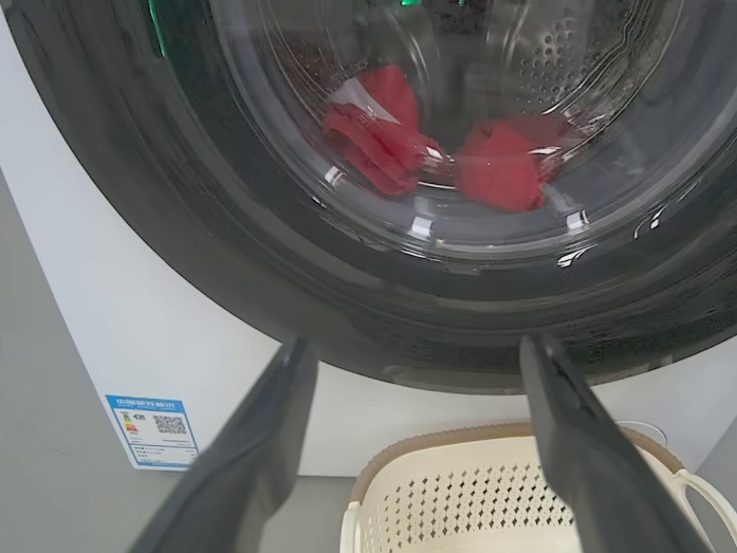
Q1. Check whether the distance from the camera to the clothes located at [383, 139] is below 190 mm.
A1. No

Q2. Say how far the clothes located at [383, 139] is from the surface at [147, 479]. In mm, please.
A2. 391 mm

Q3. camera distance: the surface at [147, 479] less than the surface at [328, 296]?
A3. No

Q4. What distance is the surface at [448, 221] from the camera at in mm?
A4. 350 mm

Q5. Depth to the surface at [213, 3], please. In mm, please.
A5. 262 mm

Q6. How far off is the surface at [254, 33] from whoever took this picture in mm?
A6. 284 mm

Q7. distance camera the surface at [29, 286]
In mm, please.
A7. 730 mm

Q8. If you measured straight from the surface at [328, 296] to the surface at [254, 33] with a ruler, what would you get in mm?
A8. 152 mm

